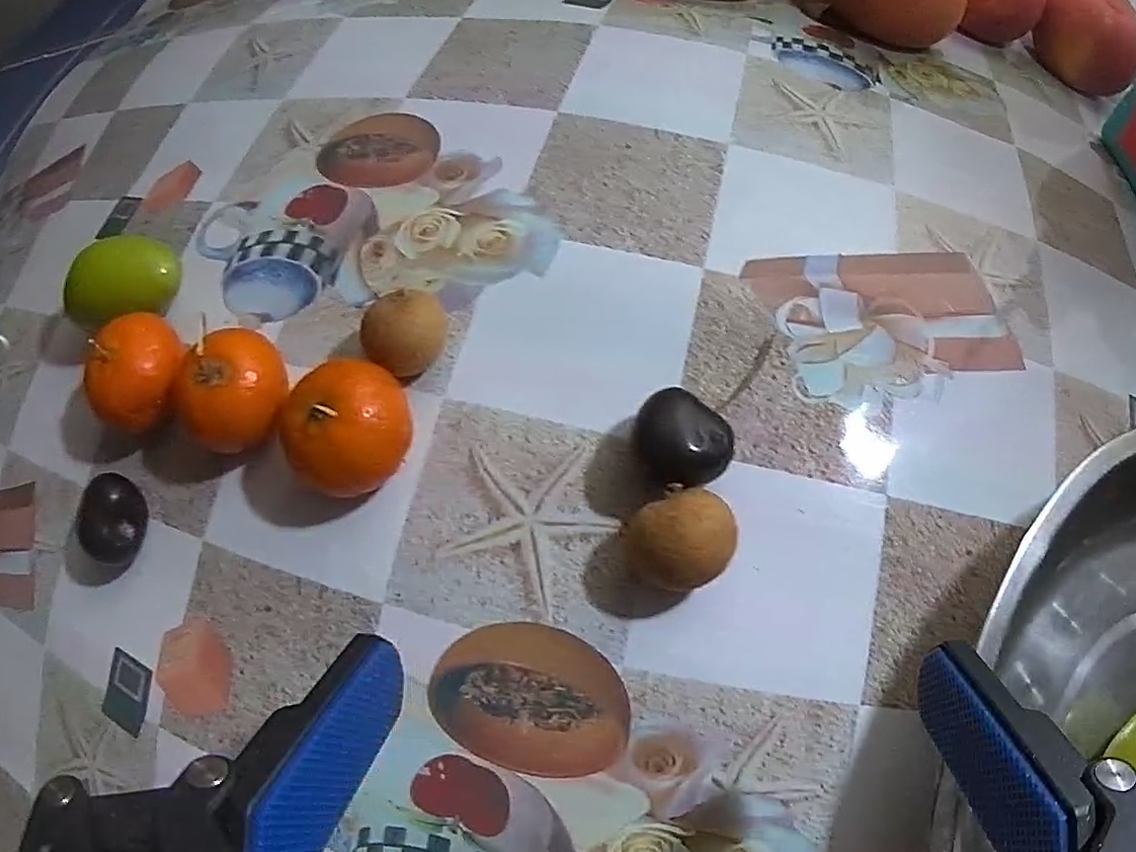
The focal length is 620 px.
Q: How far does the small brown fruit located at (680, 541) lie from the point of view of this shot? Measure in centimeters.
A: 14.4 cm
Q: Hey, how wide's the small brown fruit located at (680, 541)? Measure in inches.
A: 1.1 in
